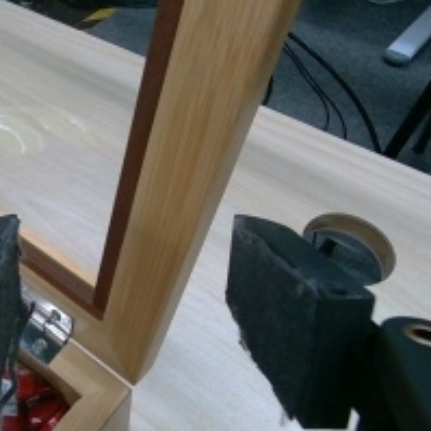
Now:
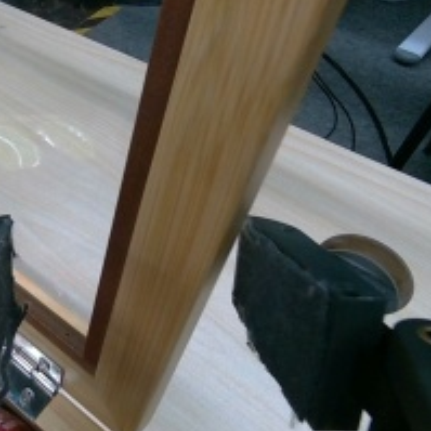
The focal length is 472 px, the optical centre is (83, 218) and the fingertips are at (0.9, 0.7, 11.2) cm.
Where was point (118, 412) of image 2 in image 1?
[122, 355]
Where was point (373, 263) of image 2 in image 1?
[358, 241]
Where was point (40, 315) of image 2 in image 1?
[52, 270]
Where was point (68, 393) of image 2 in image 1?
[77, 341]
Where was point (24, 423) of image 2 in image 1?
[36, 373]
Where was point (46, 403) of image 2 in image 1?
[57, 352]
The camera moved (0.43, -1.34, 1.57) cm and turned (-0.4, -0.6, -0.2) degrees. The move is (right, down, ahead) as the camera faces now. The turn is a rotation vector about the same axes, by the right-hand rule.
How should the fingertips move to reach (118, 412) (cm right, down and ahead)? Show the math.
Match in image 1: (122, 355)
Lens distortion: small
With the camera's turn undone = (122, 355) rotated by (0.4, 0.6, 0.2) degrees = (126, 352)
Disparity in y = 352 - 412 = -60 px
Pixels from centre = 352 - 218 = 134 px
Depth = (focal length · move down - pixels from centre · move ahead) / disparity = (472 · (-1.34) - 134 · 1.57) / (-60) = (-632.48 - 210.38) / (-60) = -842.86 / (-60) = 14.0 cm
Right of the camera = (x - centre x) · depth / focal length = (118 - 83) · 14.0 / 472 = 1.0 cm
Down from the camera = (y - centre y) · depth / focal length = (412 - 218) · 14.0 / 472 = 5.8 cm
From the fingertips = (right, down, depth) - fingertips = (1.0, 5.8, 14.0) - (0.9, 0.7, 11.2) = (0.1, 5.1, 2.8) cm
Between the fingers? no
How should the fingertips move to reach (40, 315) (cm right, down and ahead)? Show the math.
Match in image 1: (52, 270)
Lens distortion: small
With the camera's turn undone = (52, 270) rotated by (0.4, 0.6, 0.2) degrees = (57, 267)
Disparity in y = 267 - 315 = -48 px
Pixels from centre = 267 - 218 = 49 px
Depth = (focal length · move down - pixels from centre · move ahead) / disparity = (472 · (-1.34) - 49 · 1.57) / (-48) = (-632.48 - 76.93) / (-48) = -709.41 / (-48) = 14.8 cm
Right of the camera = (x - centre x) · depth / focal length = (40 - 83) · 14.8 / 472 = -1.3 cm
Down from the camera = (y - centre y) · depth / focal length = (315 - 218) · 14.8 / 472 = 3.0 cm
From the fingertips = (right, down, depth) - fingertips = (-1.3, 3.0, 14.8) - (0.9, 0.7, 11.2) = (-2.2, 2.3, 3.6) cm
Between the fingers? no
